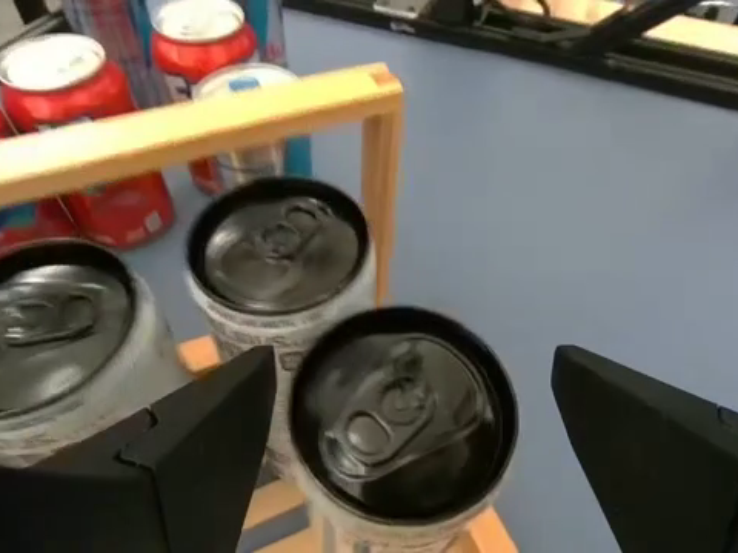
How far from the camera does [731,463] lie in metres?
0.060

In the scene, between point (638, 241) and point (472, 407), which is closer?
point (472, 407)

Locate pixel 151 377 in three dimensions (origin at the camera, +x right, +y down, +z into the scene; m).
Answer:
(-0.058, 0.027, 0.133)

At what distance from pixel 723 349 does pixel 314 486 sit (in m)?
0.311

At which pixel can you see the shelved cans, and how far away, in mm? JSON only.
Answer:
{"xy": [403, 403], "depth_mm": 109}

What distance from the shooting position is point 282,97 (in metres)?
0.173

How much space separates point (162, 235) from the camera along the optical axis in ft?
1.150

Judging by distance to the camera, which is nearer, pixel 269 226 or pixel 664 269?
pixel 269 226

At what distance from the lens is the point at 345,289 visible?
133mm

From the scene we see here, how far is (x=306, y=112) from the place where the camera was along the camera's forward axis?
0.561ft

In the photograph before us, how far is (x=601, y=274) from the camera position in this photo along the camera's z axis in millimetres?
345

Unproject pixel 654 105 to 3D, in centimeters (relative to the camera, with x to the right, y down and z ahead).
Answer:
(28.4, -17.0, 49.2)

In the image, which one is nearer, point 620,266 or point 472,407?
point 472,407

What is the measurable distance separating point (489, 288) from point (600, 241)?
10.1cm

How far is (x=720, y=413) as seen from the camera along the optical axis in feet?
0.233

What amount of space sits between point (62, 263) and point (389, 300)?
0.689 ft

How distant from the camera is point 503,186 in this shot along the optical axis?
15.83 inches

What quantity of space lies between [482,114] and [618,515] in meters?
0.435
